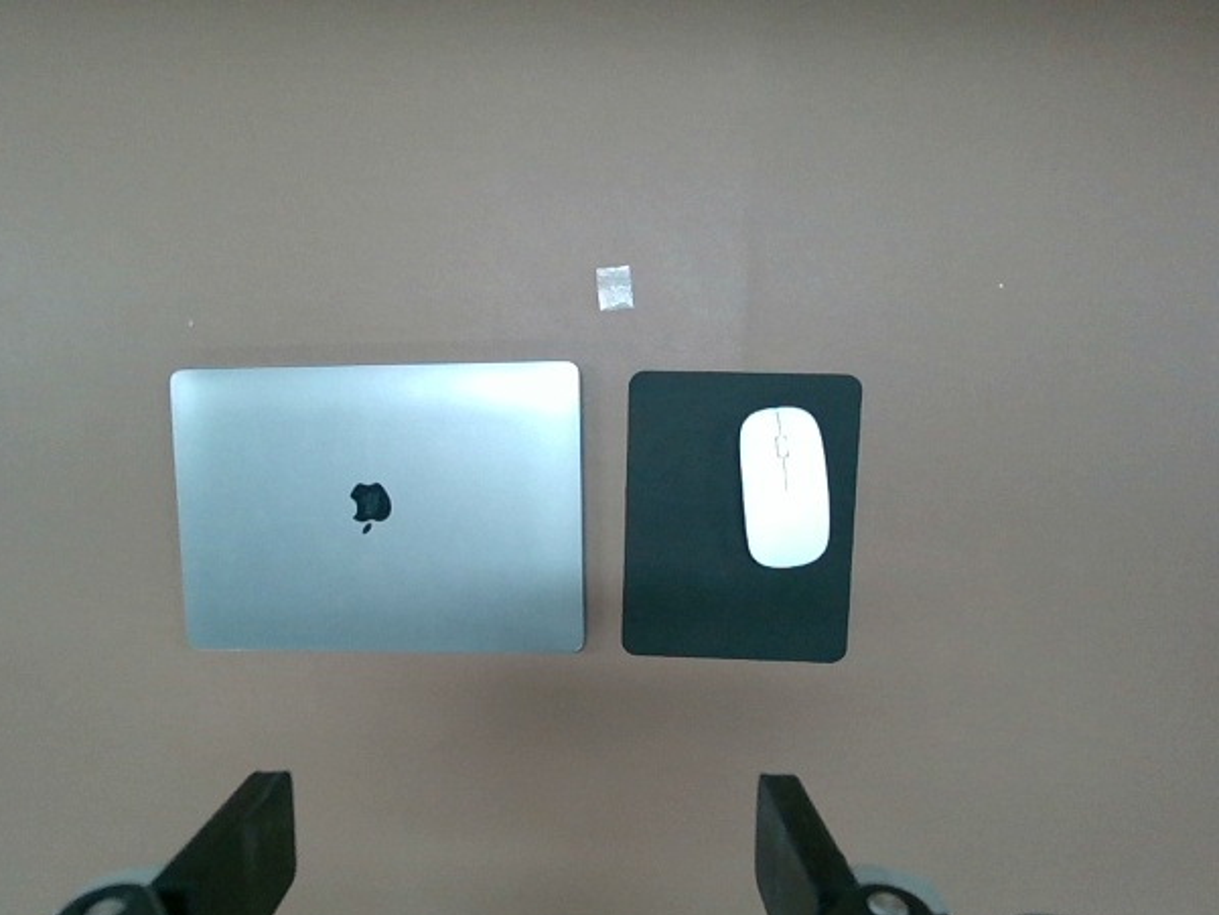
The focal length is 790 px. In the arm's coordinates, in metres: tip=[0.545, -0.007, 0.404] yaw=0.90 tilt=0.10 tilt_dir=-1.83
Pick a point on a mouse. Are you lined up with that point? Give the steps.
Mouse: pixel (787, 487)
Going straight down, the gripper lands at: (612, 509)
Error right in the image ≈ 0.121 m
Error up in the image ≈ 0.017 m
Image right, in the arm's axes = (cos(yaw), sin(yaw)) = (cos(0.90), sin(0.90)) = (0.622, 0.783)
Image up, in the arm's axes = (-sin(yaw), cos(yaw)) = (-0.783, 0.622)
Move = error right * image right + error up * image up = 0.121 * (0.622, 0.783) + 0.017 * (-0.783, 0.622) = (0.062, 0.105) m
Target = tip + move = (0.545, -0.007) + (0.062, 0.105) = (0.607, 0.098) m
Length of the move = sqrt(0.062^2 + 0.105^2) = 0.122 m
Lined up (within 0.02 m)? 0.122 >= 0.02, so no
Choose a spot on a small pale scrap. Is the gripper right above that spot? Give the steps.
Small pale scrap: pixel (615, 291)
Going straight down, the gripper lands at: (612, 509)
Error right in the image ≈ 0.005 m
Error up in the image ≈ 0.155 m
Image right, in the arm's axes = (cos(yaw), sin(yaw)) = (cos(0.90), sin(0.90)) = (0.622, 0.783)
Image up, in the arm's axes = (-sin(yaw), cos(yaw)) = (-0.783, 0.622)
Move = error right * image right + error up * image up = 0.005 * (0.622, 0.783) + 0.155 * (-0.783, 0.622) = (-0.118, 0.100) m
Target = tip + move = (0.545, -0.007) + (-0.118, 0.100) = (0.427, 0.093) m
Length of the move = sqrt((-0.118)^2 + 0.100^2) = 0.155 m
Lined up (within 0.02 m)? 0.155 >= 0.02, so no
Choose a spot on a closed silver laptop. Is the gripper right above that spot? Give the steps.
Closed silver laptop: pixel (382, 510)
Going straight down, the gripper lands at: (612, 509)
Error right in the image ≈ -0.168 m
Error up in the image ≈ 0.002 m
Image right, in the arm's axes = (cos(yaw), sin(yaw)) = (cos(0.90), sin(0.90)) = (0.622, 0.783)
Image up, in the arm's axes = (-sin(yaw), cos(yaw)) = (-0.783, 0.622)
Move = error right * image right + error up * image up = -0.168 * (0.622, 0.783) + 0.002 * (-0.783, 0.622) = (-0.106, -0.130) m
Target = tip + move = (0.545, -0.007) + (-0.106, -0.130) = (0.439, -0.137) m
Length of the move = sqrt((-0.106)^2 + (-0.130)^2) = 0.168 m
Lined up (within 0.02 m)? 0.168 >= 0.02, so no
